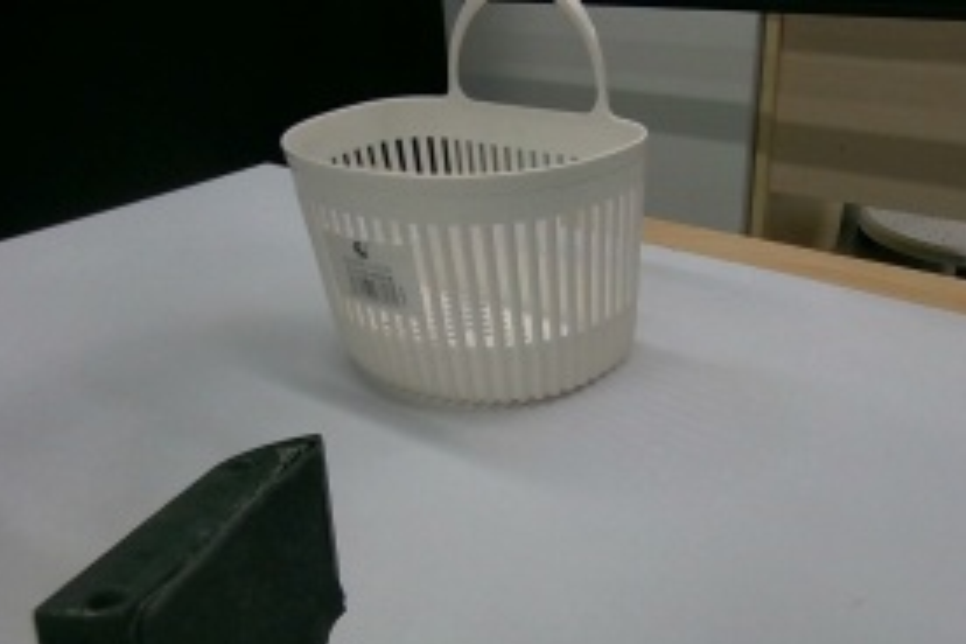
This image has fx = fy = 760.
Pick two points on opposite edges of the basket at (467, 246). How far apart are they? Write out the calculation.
Physical size ~ 14.1 cm
Edges: (317, 256), (642, 160)
Size in the image = sqrt((642 - 317)**2 + (256 - 160)**2) = 339 px
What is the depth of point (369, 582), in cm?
24.4
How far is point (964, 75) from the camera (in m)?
1.23
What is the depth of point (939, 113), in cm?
128.3
